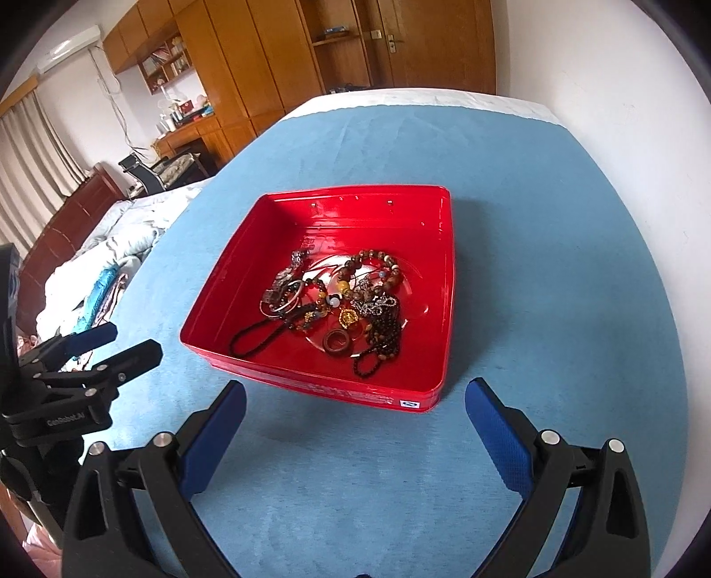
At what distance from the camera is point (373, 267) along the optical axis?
0.996ft

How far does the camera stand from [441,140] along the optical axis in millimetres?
482

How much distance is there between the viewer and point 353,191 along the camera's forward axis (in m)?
0.304

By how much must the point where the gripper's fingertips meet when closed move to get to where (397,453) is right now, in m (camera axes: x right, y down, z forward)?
(0.031, 0.082, 0.060)

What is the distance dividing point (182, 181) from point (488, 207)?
2.348 metres

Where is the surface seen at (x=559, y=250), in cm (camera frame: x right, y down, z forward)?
(25.5, -6.4, 27.1)

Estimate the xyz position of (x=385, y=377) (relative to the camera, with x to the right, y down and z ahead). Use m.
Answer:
(0.025, 0.067, 0.233)

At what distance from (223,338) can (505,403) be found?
0.293m

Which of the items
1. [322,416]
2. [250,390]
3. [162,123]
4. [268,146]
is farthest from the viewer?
[162,123]

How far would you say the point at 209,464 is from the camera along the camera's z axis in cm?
6.7

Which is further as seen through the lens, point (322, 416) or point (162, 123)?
point (162, 123)

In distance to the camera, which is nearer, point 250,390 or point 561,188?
point 250,390

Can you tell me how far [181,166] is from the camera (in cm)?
176.6

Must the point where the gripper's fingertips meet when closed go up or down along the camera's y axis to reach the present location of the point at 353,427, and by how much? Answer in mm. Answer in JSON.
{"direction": "down", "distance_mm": 66}

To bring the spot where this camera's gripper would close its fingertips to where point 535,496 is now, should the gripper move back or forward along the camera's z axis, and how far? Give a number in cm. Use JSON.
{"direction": "back", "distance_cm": 8.8}

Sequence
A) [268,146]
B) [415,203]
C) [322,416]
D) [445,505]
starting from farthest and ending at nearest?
1. [268,146]
2. [415,203]
3. [322,416]
4. [445,505]

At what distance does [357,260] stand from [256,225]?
0.456ft

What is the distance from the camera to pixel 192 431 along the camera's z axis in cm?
6.7

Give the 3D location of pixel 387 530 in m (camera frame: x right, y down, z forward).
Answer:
(0.023, 0.173, 0.153)

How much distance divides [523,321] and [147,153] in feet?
12.096

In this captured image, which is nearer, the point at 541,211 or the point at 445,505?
the point at 445,505

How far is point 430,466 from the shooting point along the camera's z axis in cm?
17.8

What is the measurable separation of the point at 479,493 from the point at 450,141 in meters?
0.588

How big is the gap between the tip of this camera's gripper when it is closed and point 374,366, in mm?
114

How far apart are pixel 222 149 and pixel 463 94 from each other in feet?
7.721

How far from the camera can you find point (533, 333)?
22.2cm

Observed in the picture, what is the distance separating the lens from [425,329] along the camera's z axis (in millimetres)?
252
